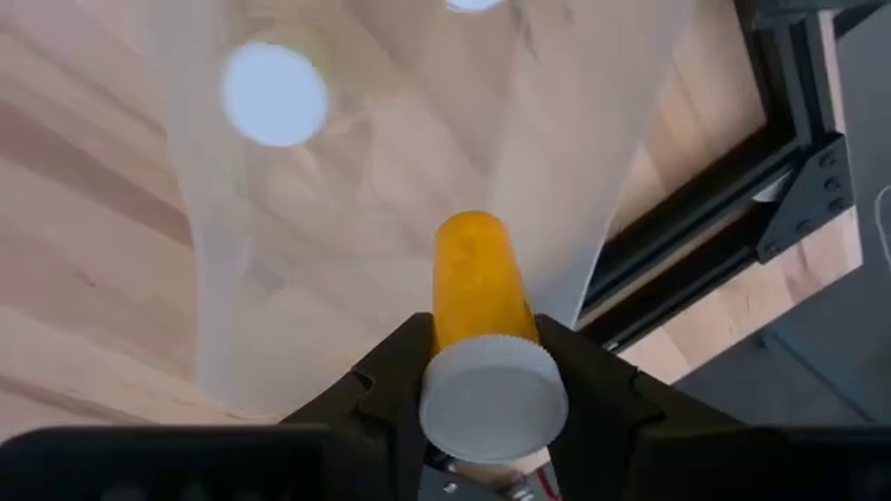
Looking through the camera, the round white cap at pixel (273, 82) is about 12.2 cm away.
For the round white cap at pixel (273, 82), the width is 2.8 cm.
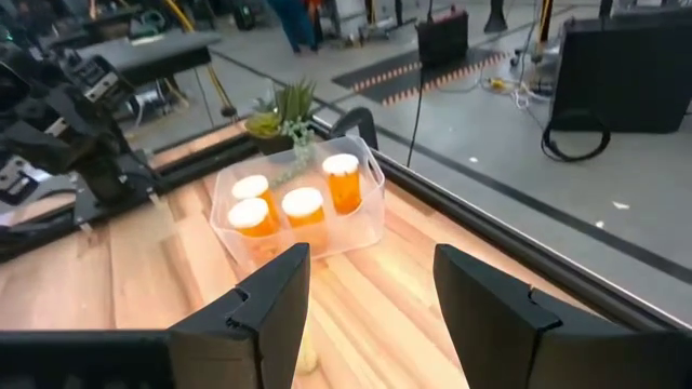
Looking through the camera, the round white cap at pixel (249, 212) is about 39.9 cm away.
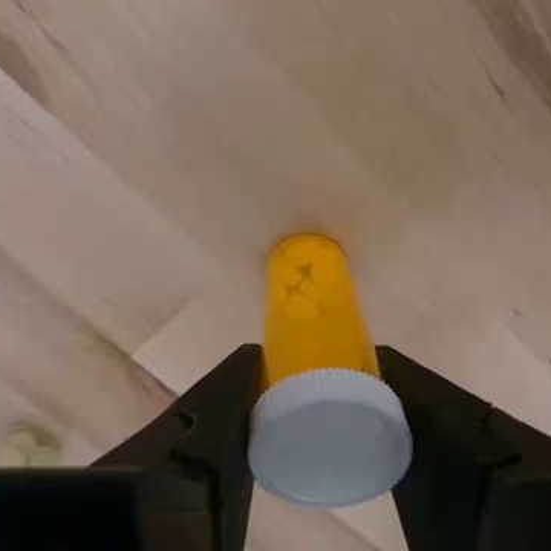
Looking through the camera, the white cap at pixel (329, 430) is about 7.0 cm away.
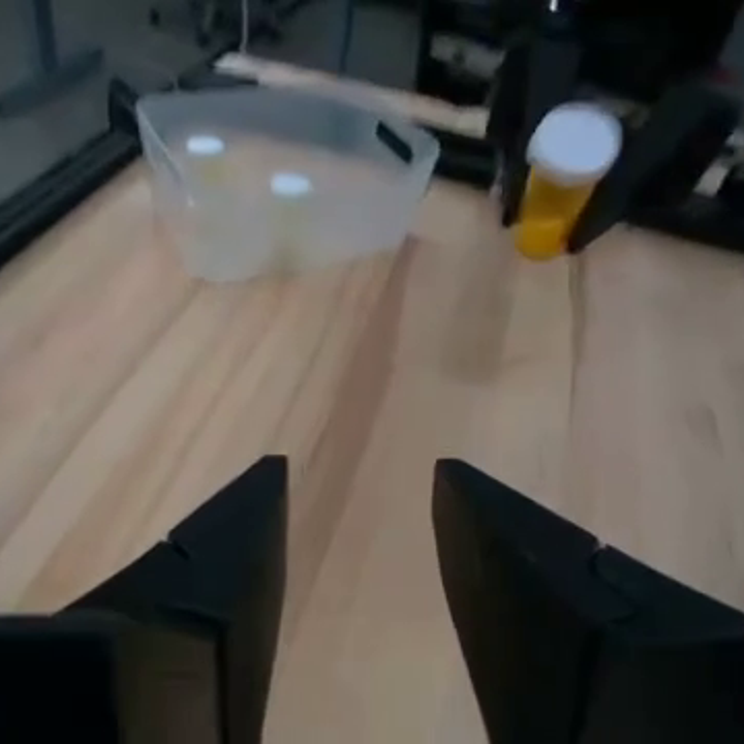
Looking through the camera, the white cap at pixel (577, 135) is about 21.6 cm away.
